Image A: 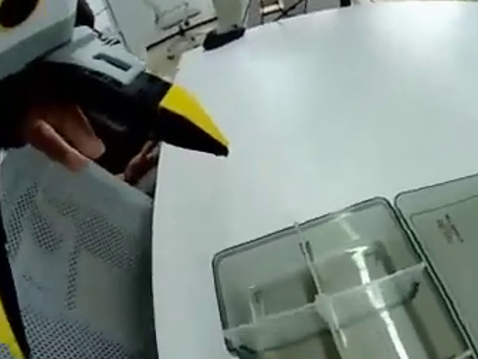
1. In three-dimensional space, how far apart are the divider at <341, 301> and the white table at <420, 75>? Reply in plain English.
I'd say 338 millimetres.
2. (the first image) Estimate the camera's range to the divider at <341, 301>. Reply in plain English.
About 137 millimetres from the camera.
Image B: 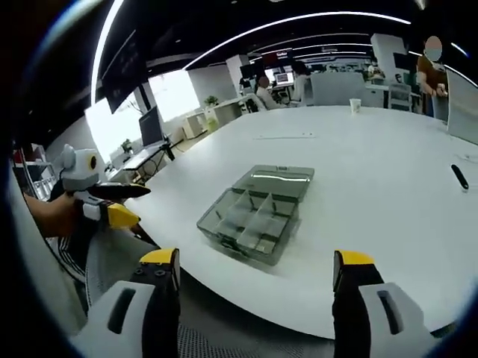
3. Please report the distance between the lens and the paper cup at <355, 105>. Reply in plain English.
Roughly 665 millimetres.
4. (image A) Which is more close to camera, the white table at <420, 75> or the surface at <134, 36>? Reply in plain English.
It's the white table at <420, 75>.
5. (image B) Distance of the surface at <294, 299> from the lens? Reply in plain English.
Looks like 166 millimetres.
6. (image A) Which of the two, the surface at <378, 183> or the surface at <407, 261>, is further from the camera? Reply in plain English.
The surface at <378, 183> is further.
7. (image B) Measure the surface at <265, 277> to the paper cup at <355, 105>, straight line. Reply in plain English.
approx 923 millimetres
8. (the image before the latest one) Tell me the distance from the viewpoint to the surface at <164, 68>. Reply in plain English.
Maybe 3260 millimetres.
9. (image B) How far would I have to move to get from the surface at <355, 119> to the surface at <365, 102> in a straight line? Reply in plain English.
Roughly 577 millimetres in a straight line.
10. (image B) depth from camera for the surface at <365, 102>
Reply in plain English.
Close to 899 millimetres.
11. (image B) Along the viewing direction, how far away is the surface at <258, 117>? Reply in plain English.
Estimated at 1085 millimetres.
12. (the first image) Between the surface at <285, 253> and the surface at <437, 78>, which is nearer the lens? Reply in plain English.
The nearer one is the surface at <285, 253>.
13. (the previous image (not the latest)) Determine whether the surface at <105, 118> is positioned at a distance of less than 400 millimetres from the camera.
Yep
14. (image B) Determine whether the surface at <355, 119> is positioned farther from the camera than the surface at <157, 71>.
Nope
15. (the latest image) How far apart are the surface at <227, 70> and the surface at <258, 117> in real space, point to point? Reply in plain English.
roughly 6256 millimetres
